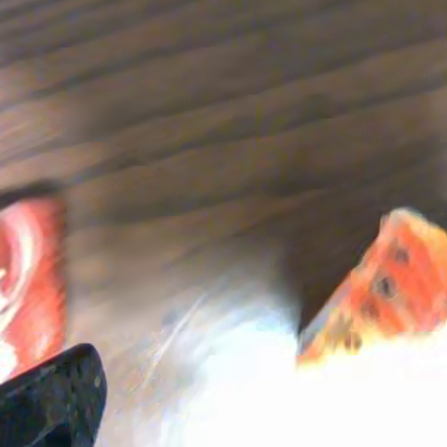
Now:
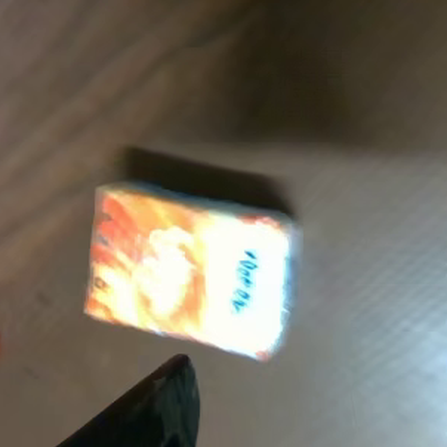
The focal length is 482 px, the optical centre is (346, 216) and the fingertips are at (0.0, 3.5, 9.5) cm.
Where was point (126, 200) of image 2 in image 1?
[429, 236]
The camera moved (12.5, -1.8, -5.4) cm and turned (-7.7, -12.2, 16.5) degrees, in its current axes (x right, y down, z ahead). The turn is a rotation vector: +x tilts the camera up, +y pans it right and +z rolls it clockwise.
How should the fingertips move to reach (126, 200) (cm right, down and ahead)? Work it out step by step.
Same point in image 1: (429, 236)
Lens distortion: small
With the camera's turn undone = (429, 236) rotated by (7.7, 12.2, -16.5) degrees = (533, 129)
Parallax in x = 533 - 126 = 407 px
Pixels from centre = 533 - 346 = 187 px
Depth = (focal length · move right - pixels from centre · move ahead) / parallax = (482 · 12.5 - 187 · (-5.4)) / 407 = (6025 - (-1009.8)) / 407 = 7034.8 / 407 = 17.3 cm
Right of the camera = (x - centre x) · depth / focal length = (126 - 346) · 17.3 / 482 = -7.9 cm
Down from the camera = (y - centre y) · depth / focal length = (200 - 216) · 17.3 / 482 = -0.6 cm
From the fingertips = (right, down, depth) - fingertips = (-7.9, -0.6, 17.3) - (0.0, 3.5, 9.5) = (-7.9, -4.1, 7.8) cm
Would closing now pinch that exact spot? no
